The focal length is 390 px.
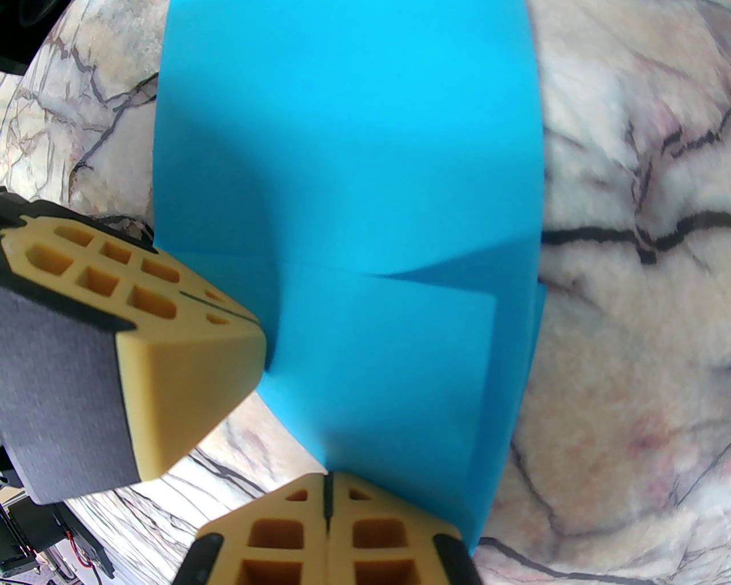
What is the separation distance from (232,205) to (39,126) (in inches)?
6.27

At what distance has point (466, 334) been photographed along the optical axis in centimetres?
6.8

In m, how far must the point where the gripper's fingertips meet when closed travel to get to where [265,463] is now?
0.025

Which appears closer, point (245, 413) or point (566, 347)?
point (566, 347)

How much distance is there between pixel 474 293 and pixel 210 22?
0.313 feet

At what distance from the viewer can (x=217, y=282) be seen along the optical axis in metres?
0.093

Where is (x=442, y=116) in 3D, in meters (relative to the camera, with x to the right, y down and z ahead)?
(0.020, -0.033, 0.062)

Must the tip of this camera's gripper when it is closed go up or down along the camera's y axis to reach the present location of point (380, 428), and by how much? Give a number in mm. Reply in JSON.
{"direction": "up", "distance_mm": 20}

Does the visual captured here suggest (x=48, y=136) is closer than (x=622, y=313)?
No

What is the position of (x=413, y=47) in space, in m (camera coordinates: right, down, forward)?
(0.016, -0.048, 0.061)

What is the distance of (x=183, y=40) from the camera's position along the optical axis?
8.5 centimetres

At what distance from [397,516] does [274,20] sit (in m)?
0.113

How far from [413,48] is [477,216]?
0.116 feet

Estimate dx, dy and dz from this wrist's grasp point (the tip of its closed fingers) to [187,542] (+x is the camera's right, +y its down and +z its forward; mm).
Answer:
(-70, 68, 53)

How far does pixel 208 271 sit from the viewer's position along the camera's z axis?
0.094 meters

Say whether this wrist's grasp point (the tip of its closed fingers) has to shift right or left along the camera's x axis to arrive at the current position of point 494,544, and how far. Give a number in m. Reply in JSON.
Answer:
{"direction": "right", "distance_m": 0.039}

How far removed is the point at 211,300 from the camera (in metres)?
0.082

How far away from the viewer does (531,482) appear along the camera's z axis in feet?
0.224

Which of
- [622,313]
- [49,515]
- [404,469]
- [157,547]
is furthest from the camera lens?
[49,515]

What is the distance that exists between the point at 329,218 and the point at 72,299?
51mm

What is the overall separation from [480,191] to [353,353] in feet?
0.134

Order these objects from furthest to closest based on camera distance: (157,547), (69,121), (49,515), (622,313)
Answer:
(49,515) → (157,547) → (69,121) → (622,313)

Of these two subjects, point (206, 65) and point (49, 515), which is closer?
point (206, 65)

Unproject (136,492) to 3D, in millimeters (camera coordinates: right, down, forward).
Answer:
(-98, 99, 155)

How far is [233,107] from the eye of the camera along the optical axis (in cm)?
8.2

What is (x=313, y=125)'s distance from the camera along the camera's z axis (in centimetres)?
7.4

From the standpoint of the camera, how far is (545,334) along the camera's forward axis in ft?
0.206
